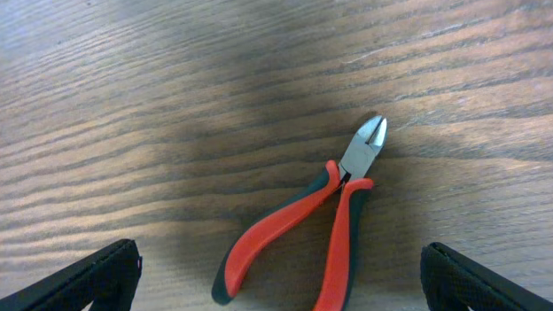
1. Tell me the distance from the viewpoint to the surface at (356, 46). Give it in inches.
5.8 in
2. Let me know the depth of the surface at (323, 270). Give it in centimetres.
13.1 cm
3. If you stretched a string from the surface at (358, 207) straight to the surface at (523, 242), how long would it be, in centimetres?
6.7 cm
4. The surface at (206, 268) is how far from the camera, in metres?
0.145 m
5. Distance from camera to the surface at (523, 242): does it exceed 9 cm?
yes
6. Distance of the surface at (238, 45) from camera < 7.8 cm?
no
